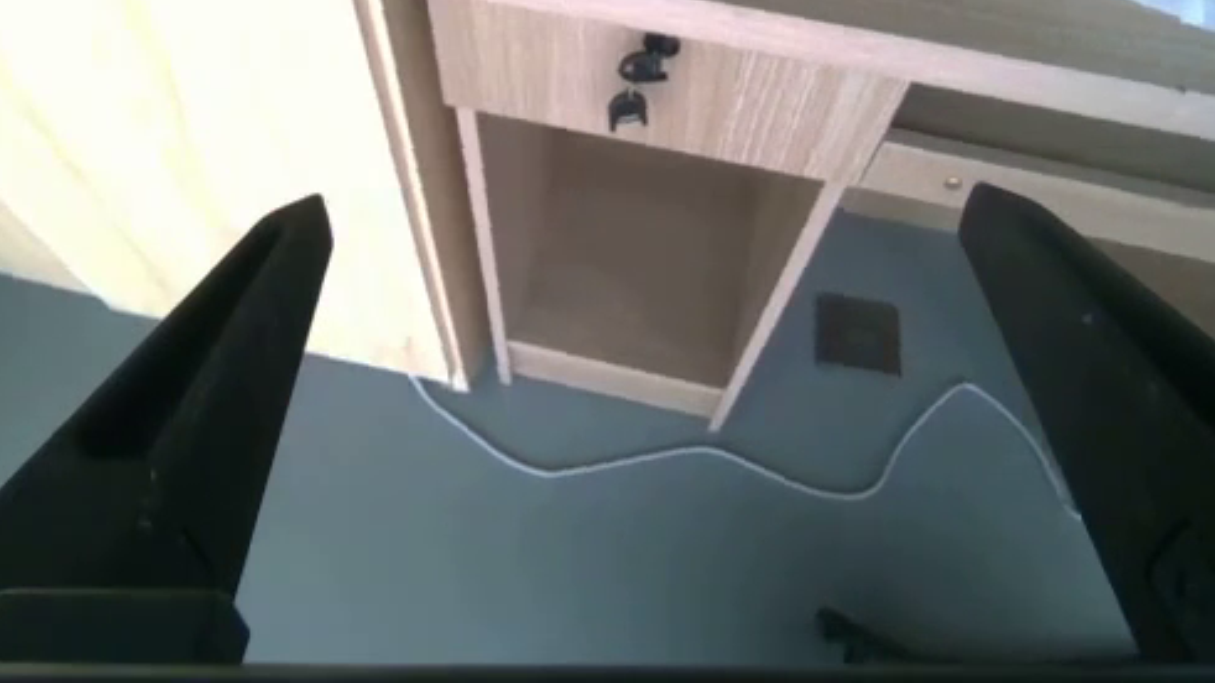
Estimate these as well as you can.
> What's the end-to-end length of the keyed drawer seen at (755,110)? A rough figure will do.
It's about 28cm long.
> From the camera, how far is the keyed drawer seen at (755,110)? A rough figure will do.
I'd say 51cm.
